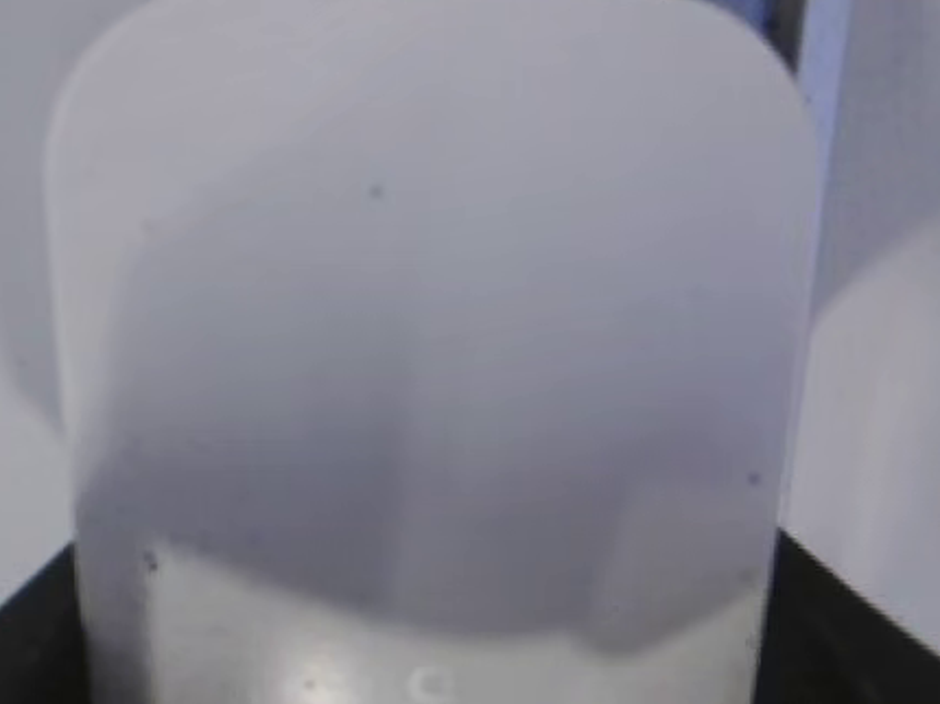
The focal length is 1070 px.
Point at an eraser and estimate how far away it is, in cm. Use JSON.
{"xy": [433, 298], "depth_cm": 9.1}
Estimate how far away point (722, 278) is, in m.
0.091
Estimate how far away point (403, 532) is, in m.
0.096
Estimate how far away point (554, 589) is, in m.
0.098
